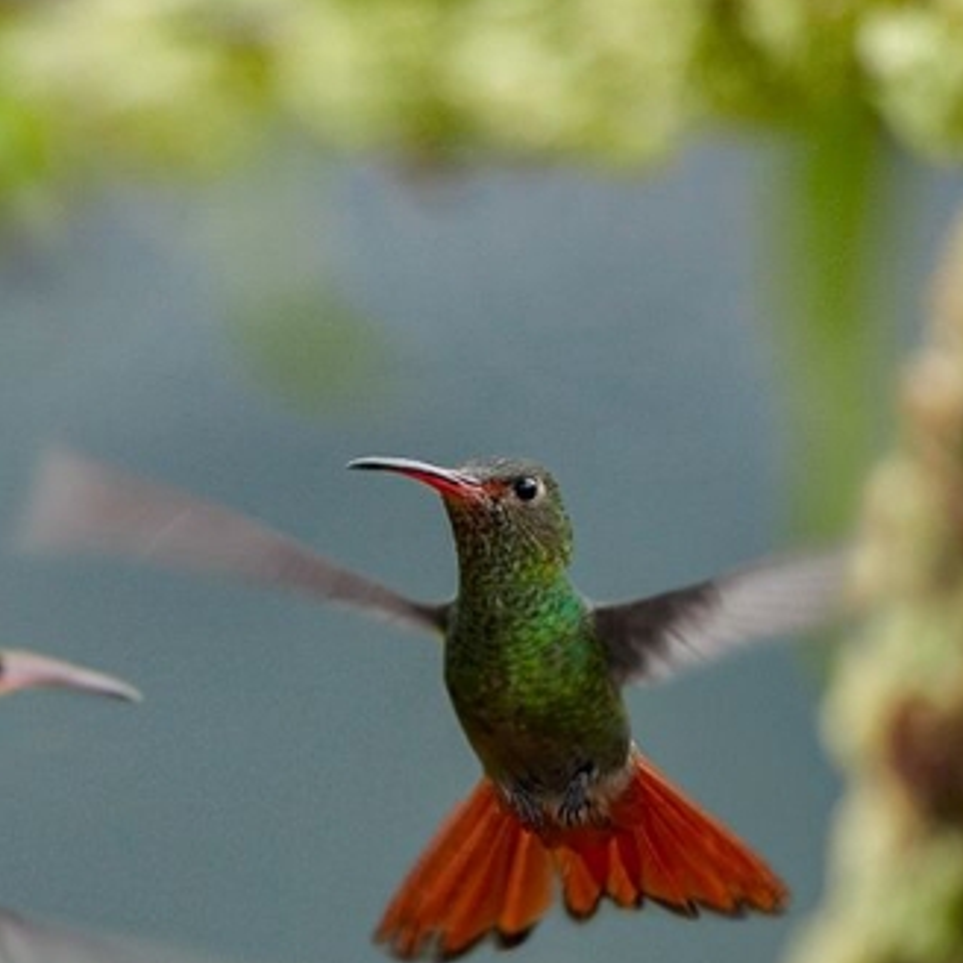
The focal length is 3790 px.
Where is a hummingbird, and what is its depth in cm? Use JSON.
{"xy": [503, 688], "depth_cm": 50.4}
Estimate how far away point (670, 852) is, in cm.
51.0
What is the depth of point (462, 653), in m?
0.505
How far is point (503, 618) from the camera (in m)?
0.503
